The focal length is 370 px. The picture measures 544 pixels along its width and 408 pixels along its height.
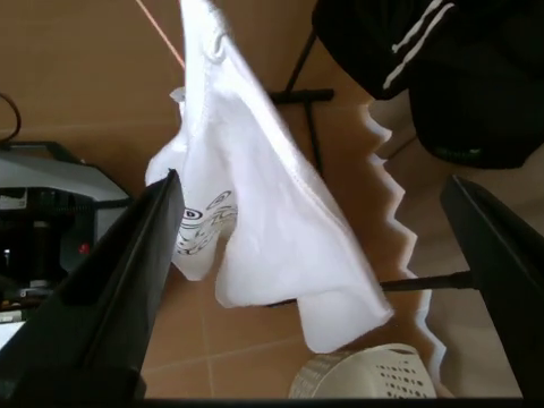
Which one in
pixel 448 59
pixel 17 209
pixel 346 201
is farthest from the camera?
pixel 346 201

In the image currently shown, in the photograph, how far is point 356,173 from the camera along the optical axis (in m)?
1.36

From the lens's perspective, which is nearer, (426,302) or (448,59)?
(448,59)

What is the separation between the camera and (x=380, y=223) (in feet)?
4.39

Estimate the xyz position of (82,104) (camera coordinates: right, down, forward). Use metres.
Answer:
(-0.633, -0.333, 1.238)

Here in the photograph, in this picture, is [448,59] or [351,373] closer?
[448,59]

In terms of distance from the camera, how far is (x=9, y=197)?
978mm

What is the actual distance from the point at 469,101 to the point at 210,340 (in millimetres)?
981

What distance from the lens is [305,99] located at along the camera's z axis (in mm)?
1377

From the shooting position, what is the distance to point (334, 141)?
1378mm

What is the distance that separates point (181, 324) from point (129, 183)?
0.49 m

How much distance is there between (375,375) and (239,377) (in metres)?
0.45

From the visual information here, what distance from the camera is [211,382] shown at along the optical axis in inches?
44.78

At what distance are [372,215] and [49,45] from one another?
4.193ft

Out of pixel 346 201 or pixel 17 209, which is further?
pixel 346 201

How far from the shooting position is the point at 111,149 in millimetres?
1224

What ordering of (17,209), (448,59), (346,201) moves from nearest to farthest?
(448,59) < (17,209) < (346,201)

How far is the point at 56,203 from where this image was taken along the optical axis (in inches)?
39.35

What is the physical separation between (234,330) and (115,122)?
79.6 cm

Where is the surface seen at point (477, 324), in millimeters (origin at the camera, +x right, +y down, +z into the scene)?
(658, 385, 1125)

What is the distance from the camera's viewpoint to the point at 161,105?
1287mm

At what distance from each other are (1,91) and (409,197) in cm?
143.4

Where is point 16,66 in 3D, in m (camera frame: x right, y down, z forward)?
(-0.848, -0.458, 1.230)
